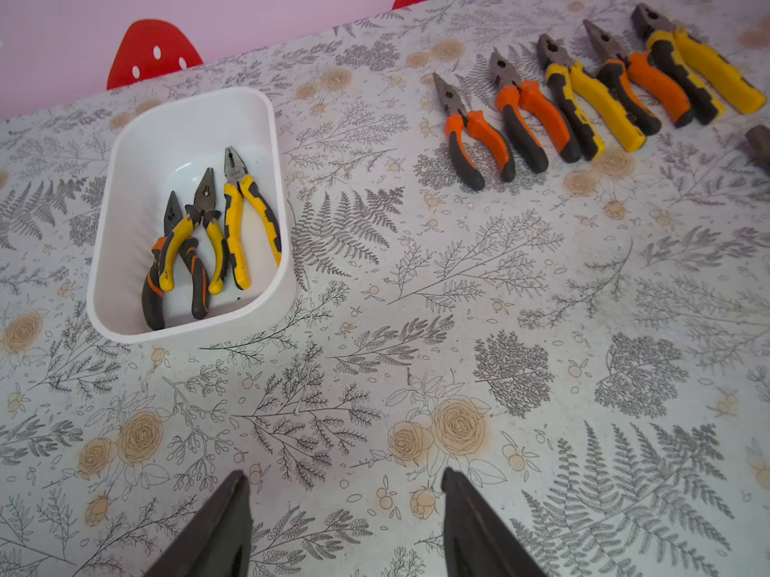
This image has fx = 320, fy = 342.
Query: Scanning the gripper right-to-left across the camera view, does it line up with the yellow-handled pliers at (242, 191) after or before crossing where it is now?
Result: After
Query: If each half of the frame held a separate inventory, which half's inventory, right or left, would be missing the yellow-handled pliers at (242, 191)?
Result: Right
